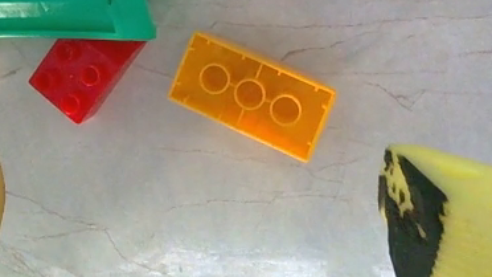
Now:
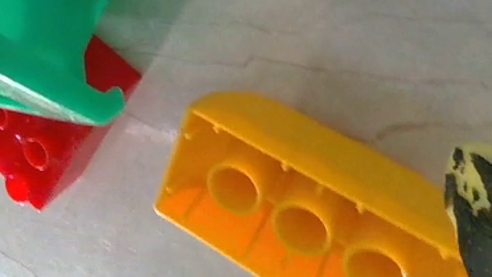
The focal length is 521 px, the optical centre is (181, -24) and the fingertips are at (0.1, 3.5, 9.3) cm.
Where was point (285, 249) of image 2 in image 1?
[241, 108]
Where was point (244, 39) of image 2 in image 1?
[212, 12]
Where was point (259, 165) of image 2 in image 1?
[229, 60]
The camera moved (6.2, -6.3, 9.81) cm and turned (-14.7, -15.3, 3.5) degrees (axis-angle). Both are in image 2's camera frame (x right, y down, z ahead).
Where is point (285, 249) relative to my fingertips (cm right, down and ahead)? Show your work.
Same point in image 1: (241, 108)
Lens distortion: small
Without the rotation = (241, 108) rotated by (14.7, 15.3, -3.5) degrees = (391, -33)
Shift in y = -33 - 249 = -282 px
Pixels from centre = -33 - (-24) = -9 px
Depth = (focal length × move down - pixels from centre × move ahead) / shift = (521 × (-6.3) - (-9) × 9.81) / (-282) = (-3282.3 - (-88.29)) / (-282) = -3194.01 / (-282) = 11.3 cm
Right of the camera = (x - centre x) × depth / focal length = (285 - 181) × 11.3 / 521 = 2.3 cm
Down from the camera = (y - centre y) × depth / focal length = (249 - (-24)) × 11.3 / 521 = 5.9 cm
From the fingertips = (right, down, depth) - fingertips = (2.3, 5.9, 11.3) - (0.1, 3.5, 9.3) = (2.2, 2.4, 2.0) cm
Between the fingers? no
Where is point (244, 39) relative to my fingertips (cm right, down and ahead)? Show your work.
Same point in image 1: (212, 12)
Lens distortion: small
Without the rotation = (212, 12) rotated by (14.7, 15.3, -3.5) degrees = (358, -132)
Shift in y = -132 - 39 = -171 px
Pixels from centre = -132 - (-24) = -108 px
Depth = (focal length × move down - pixels from centre × move ahead) / shift = (521 × (-6.3) - (-108) × 9.81) / (-171) = (-3282.3 - (-1059.48)) / (-171) = -2222.82 / (-171) = 13.0 cm
Right of the camera = (x - centre x) × depth / focal length = (244 - 181) × 13.0 / 521 = 1.6 cm
Down from the camera = (y - centre y) × depth / focal length = (39 - (-24)) × 13.0 / 521 = 1.6 cm
From the fingertips = (right, down, depth) - fingertips = (1.6, 1.6, 13.0) - (0.1, 3.5, 9.3) = (1.5, -1.9, 3.7) cm
Between the fingers? no
